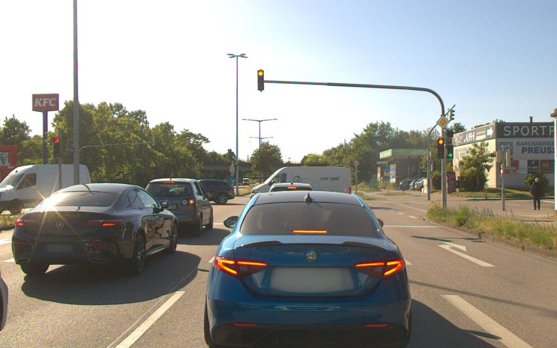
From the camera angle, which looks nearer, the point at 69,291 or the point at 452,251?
the point at 69,291

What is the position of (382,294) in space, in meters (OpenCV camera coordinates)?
(0.83, 0.92, 4.56)

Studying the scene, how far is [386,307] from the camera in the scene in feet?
14.7

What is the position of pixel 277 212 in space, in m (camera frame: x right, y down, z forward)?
(-0.01, 0.33, 5.28)

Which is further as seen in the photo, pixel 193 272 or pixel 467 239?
pixel 467 239

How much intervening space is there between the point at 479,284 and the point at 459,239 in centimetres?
742

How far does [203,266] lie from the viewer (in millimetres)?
10548

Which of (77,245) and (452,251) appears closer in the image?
(77,245)

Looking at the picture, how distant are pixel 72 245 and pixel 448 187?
5039 cm

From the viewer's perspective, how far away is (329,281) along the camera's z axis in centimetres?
455

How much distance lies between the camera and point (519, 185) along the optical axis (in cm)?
5444

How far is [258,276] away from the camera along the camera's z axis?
460cm

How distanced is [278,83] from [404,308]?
20759 mm

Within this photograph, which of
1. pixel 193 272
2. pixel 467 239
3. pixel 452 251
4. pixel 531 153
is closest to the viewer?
pixel 193 272

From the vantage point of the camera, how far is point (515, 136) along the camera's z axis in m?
54.5

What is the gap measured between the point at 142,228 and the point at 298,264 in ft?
19.6

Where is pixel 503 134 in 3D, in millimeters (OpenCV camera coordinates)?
(21591, -3619, 54176)

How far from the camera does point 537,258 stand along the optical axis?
474 inches

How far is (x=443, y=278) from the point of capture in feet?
30.5

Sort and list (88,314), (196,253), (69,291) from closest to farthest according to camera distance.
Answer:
(88,314)
(69,291)
(196,253)

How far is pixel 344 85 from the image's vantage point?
24677 mm

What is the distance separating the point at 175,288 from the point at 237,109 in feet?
178

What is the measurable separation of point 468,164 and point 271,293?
51.1 m
